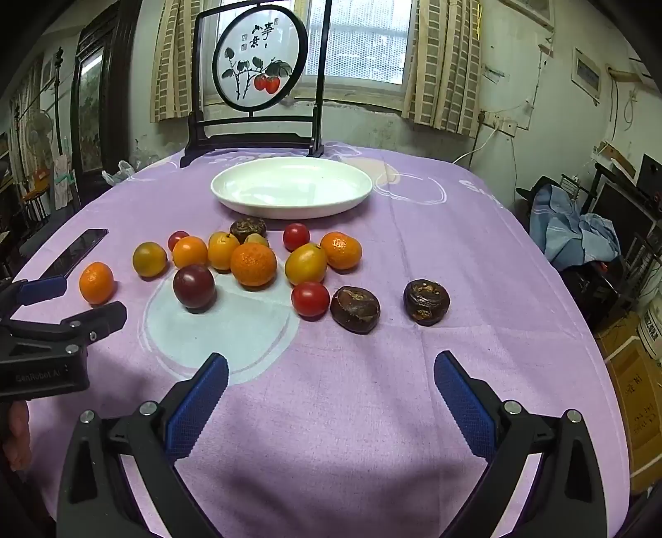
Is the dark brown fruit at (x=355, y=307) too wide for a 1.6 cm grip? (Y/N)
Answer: Y.
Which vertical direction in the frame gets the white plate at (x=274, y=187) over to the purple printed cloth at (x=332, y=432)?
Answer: Down.
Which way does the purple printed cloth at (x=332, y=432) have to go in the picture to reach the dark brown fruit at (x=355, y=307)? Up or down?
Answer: Up.
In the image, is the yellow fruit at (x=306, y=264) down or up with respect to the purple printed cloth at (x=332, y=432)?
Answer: Up.
